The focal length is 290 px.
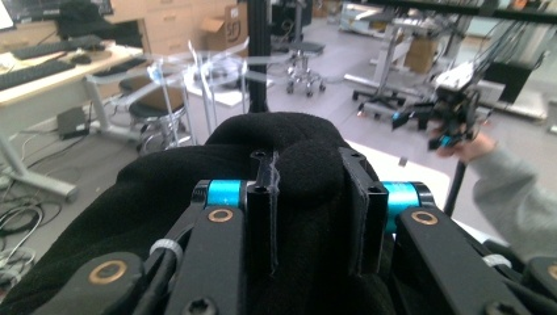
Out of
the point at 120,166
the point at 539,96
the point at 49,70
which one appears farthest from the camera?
the point at 539,96

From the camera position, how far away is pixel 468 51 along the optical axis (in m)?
3.27

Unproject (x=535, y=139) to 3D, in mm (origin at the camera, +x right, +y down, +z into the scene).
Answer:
(2039, -142, 2248)

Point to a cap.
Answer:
(163, 190)

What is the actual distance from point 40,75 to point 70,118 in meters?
0.95

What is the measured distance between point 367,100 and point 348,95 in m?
0.25

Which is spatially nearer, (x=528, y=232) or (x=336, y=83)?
(x=528, y=232)

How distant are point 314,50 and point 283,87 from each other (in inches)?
19.05

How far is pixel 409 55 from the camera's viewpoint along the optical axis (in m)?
3.42

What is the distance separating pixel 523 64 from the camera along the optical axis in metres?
2.45

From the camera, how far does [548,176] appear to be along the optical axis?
6.133 ft

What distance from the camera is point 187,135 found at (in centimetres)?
198.1

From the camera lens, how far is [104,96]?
253.6cm

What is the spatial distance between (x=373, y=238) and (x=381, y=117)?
2526 mm

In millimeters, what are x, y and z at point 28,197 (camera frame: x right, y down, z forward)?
(-1348, 215, 1522)

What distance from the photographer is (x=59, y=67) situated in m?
1.37

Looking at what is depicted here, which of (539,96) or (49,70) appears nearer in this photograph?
(49,70)

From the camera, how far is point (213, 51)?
10.216ft
